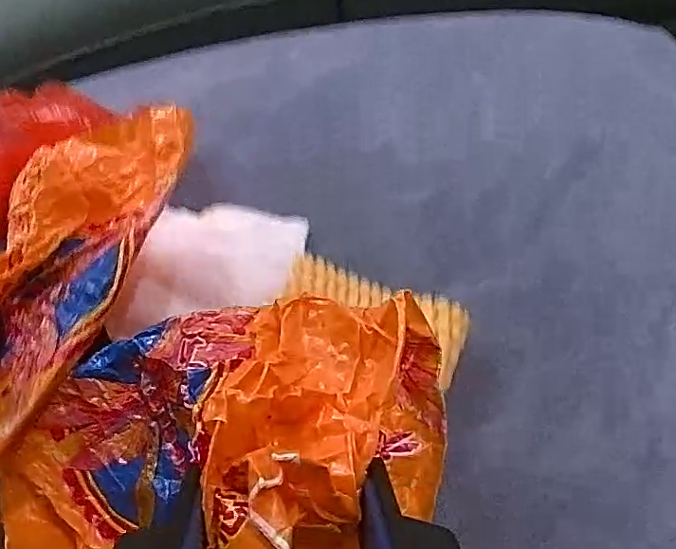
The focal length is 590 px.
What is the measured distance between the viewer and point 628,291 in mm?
196

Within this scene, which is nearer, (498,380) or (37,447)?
(37,447)

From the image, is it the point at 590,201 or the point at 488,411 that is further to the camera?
the point at 590,201

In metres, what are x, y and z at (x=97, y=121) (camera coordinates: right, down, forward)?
(-0.109, -0.073, 0.250)

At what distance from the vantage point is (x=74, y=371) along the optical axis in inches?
5.82

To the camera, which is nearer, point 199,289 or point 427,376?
point 427,376

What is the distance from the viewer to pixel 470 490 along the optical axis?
0.164 metres

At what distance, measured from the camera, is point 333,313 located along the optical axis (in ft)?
0.428

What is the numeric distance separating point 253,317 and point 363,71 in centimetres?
22.3

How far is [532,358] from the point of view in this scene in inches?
7.42

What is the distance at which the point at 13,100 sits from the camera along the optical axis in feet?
0.811

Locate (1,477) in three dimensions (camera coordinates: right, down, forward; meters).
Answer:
(-0.094, 0.056, 0.138)

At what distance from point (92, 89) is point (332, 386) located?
13.91 inches

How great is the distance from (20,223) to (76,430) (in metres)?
0.079

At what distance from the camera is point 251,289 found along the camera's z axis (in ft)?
0.715

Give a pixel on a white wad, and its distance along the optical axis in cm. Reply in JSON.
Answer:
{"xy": [215, 260], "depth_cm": 22.7}

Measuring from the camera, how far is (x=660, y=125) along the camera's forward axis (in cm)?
24.7

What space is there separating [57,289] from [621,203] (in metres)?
0.213
